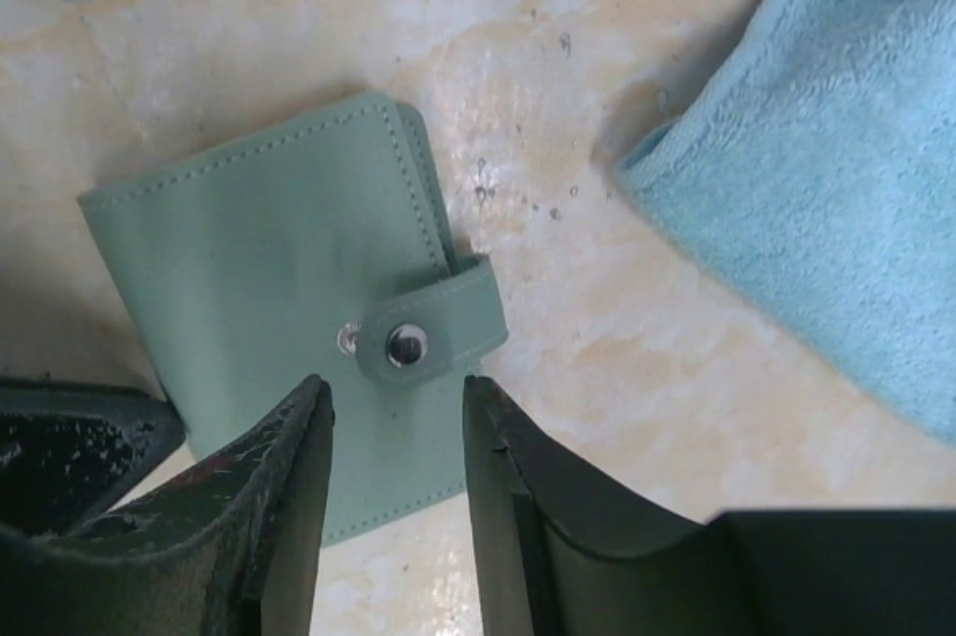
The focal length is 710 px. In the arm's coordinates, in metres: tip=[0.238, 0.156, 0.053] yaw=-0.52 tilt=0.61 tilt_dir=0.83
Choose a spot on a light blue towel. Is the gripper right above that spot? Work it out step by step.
Light blue towel: at (879, 171)
Spot straight below the gripper: (391, 362)
Offset right in the picture ≈ 0.128 m
Offset up in the picture ≈ 0.041 m
Picture right, in the arm's axes = (cos(yaw), sin(yaw)) = (cos(-0.52), sin(-0.52)) = (0.868, -0.497)
Picture up, in the arm's axes = (-sin(yaw), cos(yaw)) = (0.497, 0.868)
Move = offset right × picture right + offset up × picture up = 0.128 × (0.868, -0.497) + 0.041 × (0.497, 0.868) = (0.131, -0.028) m
New position = tip + move = (0.238, 0.156) + (0.131, -0.028) = (0.369, 0.128) m
Distance to move = √(0.131² + (-0.028)²) = 0.134 m
Lined up (within 0.02 m)? 0.134 ≥ 0.02, so no
